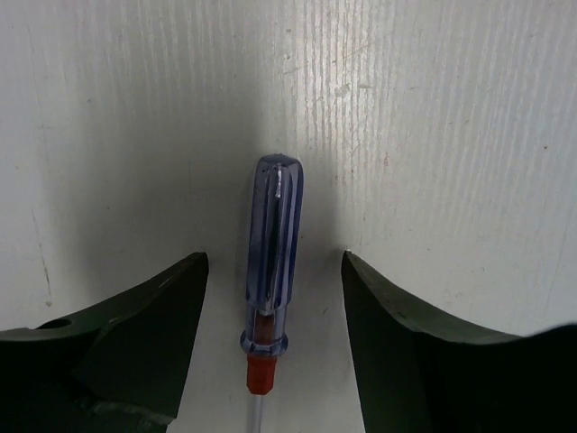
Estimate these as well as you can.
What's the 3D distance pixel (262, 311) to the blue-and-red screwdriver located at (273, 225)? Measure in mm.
Approx. 36 millimeters

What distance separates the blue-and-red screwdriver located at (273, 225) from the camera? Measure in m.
Approx. 0.131 meters

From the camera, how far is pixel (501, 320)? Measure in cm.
Approx. 16.8 centimeters

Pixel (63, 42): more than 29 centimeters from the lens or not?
No

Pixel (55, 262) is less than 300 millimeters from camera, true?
Yes

